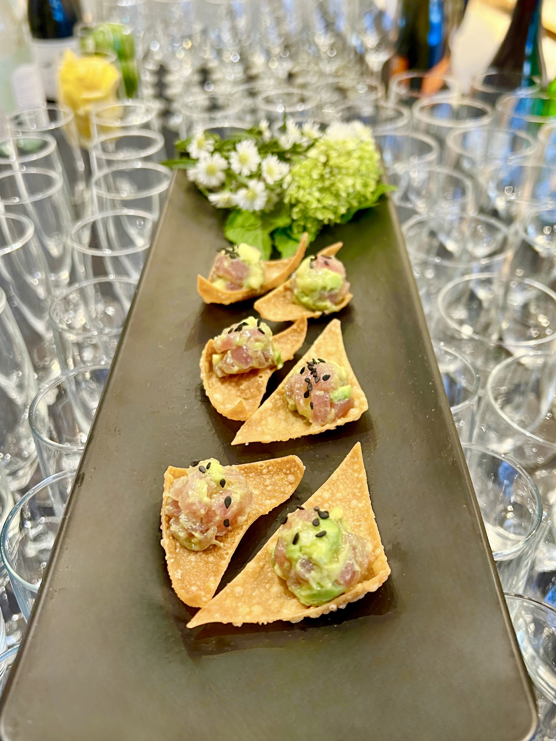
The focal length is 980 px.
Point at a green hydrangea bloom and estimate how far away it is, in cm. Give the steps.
Position in the image: (333, 179)
Endpoints: (293, 232), (368, 130)
Apparent size = √((368 - 293)² + (232 - 130)²) = 127 px
Real size ≈ 6.7 cm
Depth = focal length · real size / apparent size = 980 · 6.7 / 127 = 51.7 cm
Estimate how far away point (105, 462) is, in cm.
37.1
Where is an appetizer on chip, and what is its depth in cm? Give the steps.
Position in the image: (310, 558)
Endpoints: (187, 626), (370, 504)
Apparent size = √((370 - 187)² + (626 - 504)²) = 220 px
Real size ≈ 7.3 cm
Depth = focal length · real size / apparent size = 980 · 7.3 / 220 = 32.5 cm
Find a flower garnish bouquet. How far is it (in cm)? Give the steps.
Position in the image: (284, 181)
Endpoints: (166, 163), (388, 185)
Apparent size = √((388 - 166)² + (185 - 163)²) = 223 px
Real size ≈ 12.0 cm
Depth = focal length · real size / apparent size = 980 · 12.0 / 223 = 52.7 cm
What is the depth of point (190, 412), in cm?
39.5
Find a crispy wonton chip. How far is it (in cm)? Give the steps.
Position in the image: (273, 590)
Endpoints: (187, 626), (370, 500)
Apparent size = √((370 - 187)² + (626 - 500)²) = 222 px
Real size ≈ 7.4 cm
Depth = focal length · real size / apparent size = 980 · 7.4 / 222 = 32.7 cm
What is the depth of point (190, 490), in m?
0.339
